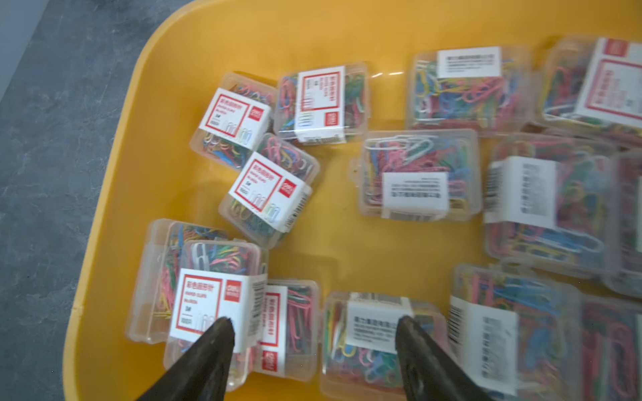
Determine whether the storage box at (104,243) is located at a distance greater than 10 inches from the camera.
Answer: no
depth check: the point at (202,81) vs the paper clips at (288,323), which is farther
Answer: point at (202,81)
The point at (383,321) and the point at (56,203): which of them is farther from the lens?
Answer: point at (56,203)
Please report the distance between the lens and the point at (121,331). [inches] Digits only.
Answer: 5.3
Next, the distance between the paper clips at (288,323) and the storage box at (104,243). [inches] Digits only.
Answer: 4.6
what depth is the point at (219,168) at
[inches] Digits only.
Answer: 7.8
